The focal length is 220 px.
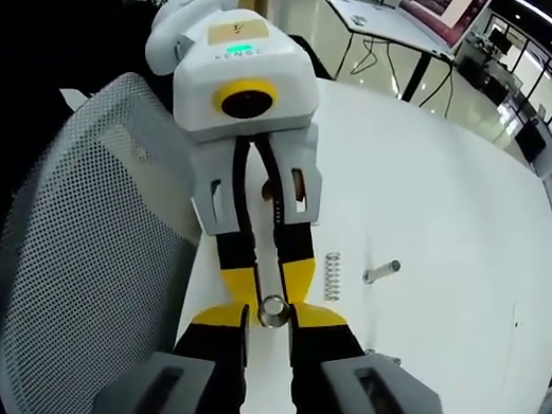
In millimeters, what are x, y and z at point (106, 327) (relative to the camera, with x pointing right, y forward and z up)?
(-159, 144, -116)

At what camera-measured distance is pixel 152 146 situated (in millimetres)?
195

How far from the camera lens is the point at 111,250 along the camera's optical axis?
16.0 cm

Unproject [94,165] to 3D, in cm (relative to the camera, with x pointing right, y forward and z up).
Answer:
(-15.0, 14.0, 3.5)

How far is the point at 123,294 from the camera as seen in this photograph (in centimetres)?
16.8

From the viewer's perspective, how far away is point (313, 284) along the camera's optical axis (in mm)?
227

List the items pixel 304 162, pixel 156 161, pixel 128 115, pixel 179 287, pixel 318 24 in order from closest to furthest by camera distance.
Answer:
1. pixel 304 162
2. pixel 128 115
3. pixel 156 161
4. pixel 179 287
5. pixel 318 24

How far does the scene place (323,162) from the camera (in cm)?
30.5

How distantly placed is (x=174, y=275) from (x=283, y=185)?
0.610 ft

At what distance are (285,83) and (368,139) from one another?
0.30 meters

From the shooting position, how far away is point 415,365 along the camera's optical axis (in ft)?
0.59

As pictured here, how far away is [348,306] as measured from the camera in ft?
0.71

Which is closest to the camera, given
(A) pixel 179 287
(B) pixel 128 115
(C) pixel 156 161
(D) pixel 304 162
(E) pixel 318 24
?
(D) pixel 304 162

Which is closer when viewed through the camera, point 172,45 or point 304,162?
point 172,45

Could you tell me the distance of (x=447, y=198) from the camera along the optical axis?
0.966 feet

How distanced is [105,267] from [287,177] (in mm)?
175

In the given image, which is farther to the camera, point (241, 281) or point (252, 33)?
point (241, 281)

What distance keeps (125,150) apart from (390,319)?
326 mm

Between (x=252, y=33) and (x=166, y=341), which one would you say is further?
(x=166, y=341)

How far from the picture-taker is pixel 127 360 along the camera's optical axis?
15.5 cm

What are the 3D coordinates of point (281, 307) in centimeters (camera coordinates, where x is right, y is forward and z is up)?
(0.4, 11.6, -5.6)

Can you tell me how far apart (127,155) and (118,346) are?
0.632 feet

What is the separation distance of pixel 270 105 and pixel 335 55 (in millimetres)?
2314
